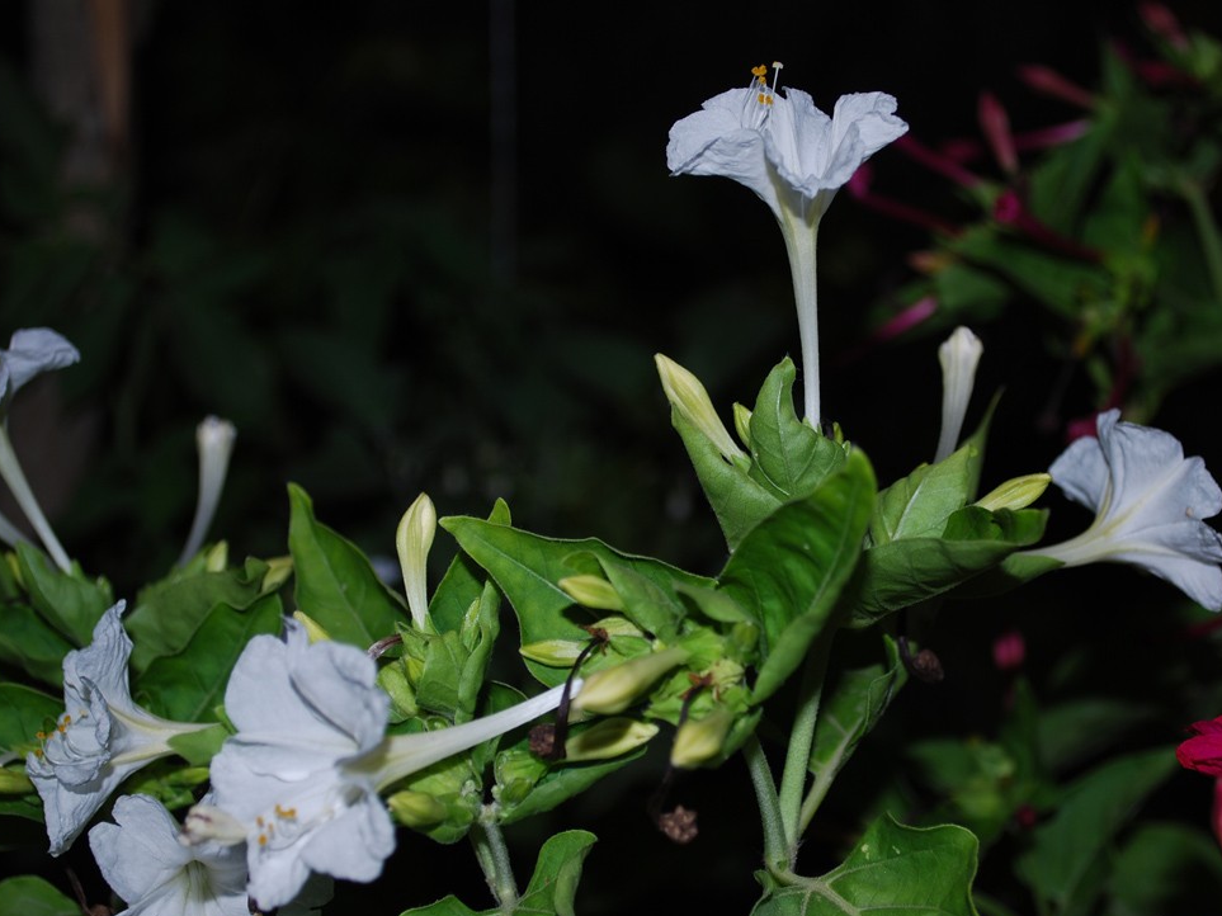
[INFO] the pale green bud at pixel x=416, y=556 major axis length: 18 millimetres
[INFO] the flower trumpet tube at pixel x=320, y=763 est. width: 29 millimetres
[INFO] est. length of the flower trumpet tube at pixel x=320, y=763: 48 millimetres
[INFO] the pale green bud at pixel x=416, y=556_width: 4 millimetres
